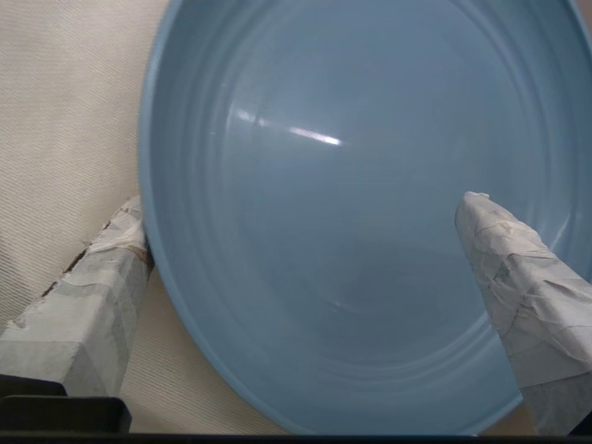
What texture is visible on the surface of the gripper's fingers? The fingers have a wrinkled, uneven texture from the worn tape wrapped around them.
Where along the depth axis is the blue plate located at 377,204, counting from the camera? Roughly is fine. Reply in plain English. 149 mm from the camera.
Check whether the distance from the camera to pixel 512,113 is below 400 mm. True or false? True
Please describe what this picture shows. The picture shows a close view of a round blue dish on a pale, cloth-like surface, with two gripper fingers wrapped in worn, light-coloured tape at either side.
